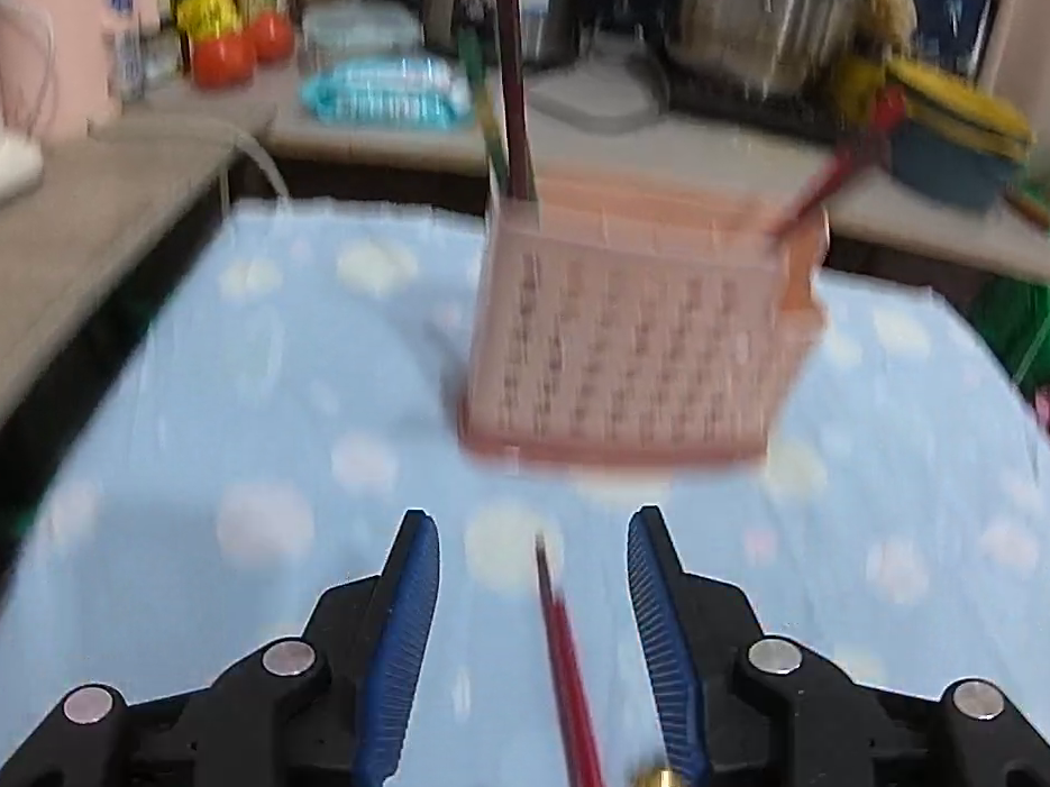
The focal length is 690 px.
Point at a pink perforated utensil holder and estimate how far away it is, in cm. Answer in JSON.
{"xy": [644, 329], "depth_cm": 32.1}
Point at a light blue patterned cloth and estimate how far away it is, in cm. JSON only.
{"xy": [912, 531], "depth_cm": 36.2}
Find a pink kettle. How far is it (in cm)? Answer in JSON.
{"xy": [57, 29], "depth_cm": 47.8}
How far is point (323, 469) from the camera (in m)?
0.340
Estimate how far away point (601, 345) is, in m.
0.325
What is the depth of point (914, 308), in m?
0.597
